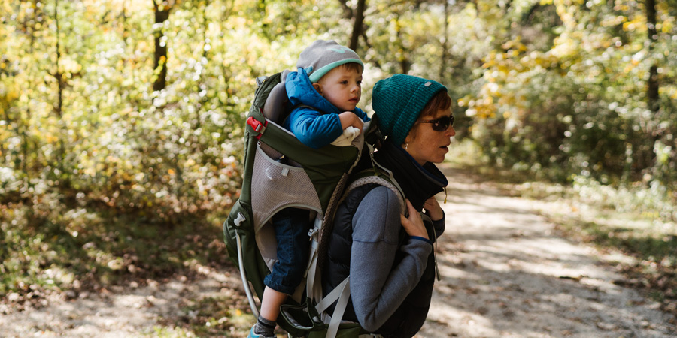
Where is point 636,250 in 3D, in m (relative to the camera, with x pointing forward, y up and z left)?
(7.45, -1.27, -4.63)

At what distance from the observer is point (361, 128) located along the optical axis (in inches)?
74.6

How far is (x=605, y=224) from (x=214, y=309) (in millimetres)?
7421

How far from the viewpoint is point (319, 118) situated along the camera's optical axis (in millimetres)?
1772

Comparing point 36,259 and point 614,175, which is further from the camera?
point 614,175

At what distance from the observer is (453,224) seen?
9414 millimetres

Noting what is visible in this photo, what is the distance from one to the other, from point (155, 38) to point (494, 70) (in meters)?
5.51

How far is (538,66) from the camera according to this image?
881 centimetres

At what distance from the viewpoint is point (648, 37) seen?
29.2 ft

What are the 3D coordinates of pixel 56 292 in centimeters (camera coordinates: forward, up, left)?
(482, -125, 284)

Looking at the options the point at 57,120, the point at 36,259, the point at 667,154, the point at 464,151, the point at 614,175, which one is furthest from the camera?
the point at 464,151

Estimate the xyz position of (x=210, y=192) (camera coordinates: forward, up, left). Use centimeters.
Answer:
(685, -34, 182)

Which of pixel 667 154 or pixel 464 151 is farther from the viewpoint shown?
pixel 464 151

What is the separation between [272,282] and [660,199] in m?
9.63

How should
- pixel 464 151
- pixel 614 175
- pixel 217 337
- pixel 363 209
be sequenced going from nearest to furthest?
pixel 363 209 < pixel 217 337 < pixel 614 175 < pixel 464 151

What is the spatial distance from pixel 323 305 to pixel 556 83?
13.2 meters

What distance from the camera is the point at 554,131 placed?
14242mm

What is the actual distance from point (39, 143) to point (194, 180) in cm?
196

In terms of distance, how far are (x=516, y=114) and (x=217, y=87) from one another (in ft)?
36.6

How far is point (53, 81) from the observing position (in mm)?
6969

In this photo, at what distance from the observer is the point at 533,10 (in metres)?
20.8

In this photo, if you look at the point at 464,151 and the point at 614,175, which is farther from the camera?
the point at 464,151

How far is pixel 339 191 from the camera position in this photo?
1.84 meters
